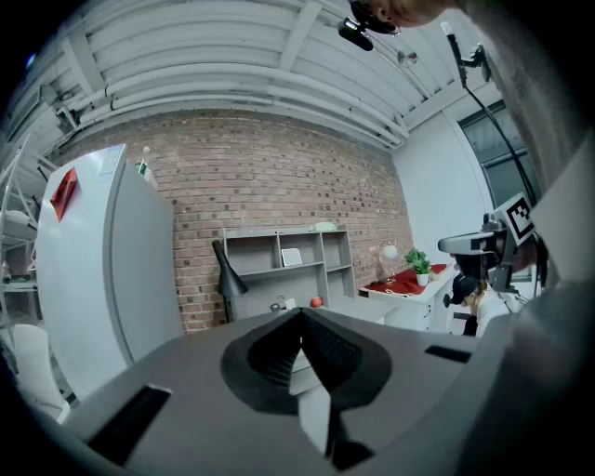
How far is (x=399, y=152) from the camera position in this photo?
5.855ft

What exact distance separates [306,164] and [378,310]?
1.30 metres

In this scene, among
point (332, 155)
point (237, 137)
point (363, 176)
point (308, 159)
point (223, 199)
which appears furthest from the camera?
point (363, 176)

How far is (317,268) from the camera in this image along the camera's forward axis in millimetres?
1040

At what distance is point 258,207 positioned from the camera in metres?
0.99

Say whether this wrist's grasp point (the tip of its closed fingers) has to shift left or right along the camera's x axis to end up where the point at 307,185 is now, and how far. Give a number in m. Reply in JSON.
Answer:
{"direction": "right", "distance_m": 0.077}

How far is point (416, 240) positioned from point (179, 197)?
2.76 m

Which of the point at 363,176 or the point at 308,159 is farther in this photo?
the point at 363,176

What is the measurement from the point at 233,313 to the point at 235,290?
25.6 centimetres

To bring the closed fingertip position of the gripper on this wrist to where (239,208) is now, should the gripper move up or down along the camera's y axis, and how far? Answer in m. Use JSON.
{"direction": "up", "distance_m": 0.268}

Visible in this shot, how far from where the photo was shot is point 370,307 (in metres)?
0.83

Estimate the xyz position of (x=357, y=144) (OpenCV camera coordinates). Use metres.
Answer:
(0.790, -1.247, 1.562)

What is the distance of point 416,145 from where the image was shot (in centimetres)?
151.7

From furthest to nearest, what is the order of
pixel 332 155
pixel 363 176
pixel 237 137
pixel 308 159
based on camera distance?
pixel 363 176 > pixel 332 155 > pixel 308 159 > pixel 237 137

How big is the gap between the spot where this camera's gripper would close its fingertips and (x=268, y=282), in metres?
0.88

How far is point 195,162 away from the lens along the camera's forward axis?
84.7cm

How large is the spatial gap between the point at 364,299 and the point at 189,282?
1252 millimetres

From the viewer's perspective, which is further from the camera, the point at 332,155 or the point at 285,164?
the point at 332,155

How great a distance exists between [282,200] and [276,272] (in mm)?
549

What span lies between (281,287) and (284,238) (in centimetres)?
35.5

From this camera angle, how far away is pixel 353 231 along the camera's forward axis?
1296 millimetres

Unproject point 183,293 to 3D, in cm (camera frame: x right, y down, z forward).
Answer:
(-73.7, 35.3, 72.9)

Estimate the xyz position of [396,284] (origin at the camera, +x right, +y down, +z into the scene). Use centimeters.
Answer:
(89.8, 40.9, 108.8)

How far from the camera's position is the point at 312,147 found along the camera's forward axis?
4.145ft

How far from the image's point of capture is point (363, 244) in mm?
1325

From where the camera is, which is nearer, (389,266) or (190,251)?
(190,251)

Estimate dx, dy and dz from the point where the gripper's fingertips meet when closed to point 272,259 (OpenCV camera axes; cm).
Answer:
(-18.0, 9.3, 85.5)
